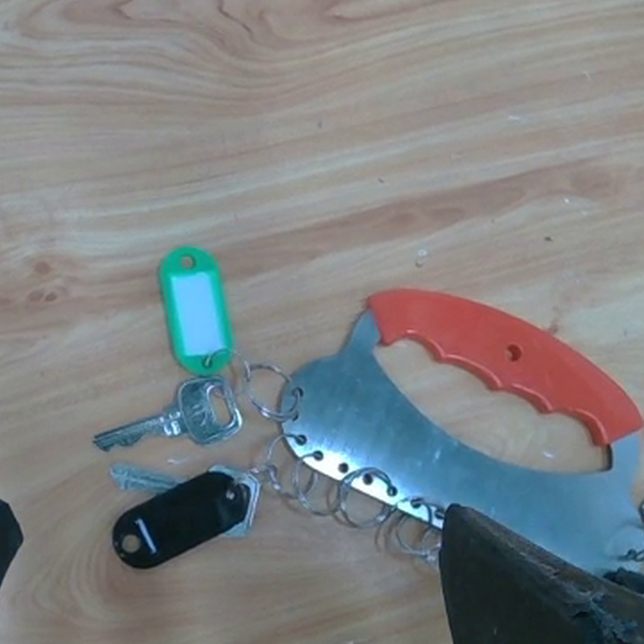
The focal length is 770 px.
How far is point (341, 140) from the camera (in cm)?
30.5
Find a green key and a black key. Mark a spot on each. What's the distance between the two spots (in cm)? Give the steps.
Green key: pixel (186, 272), depth ~ 28.4 cm
Black key: pixel (197, 511), depth ~ 26.9 cm
Gap in the image plane ~ 8.6 cm
Depth gap = 28.4 - 26.9 = 1.5 cm
Straight-line distance = sqrt(gap in the image plane**2 + depth gap**2) = sqrt(8.6**2 + 1.5**2) = 8.7 cm
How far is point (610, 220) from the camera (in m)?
0.317
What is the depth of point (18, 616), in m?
0.261
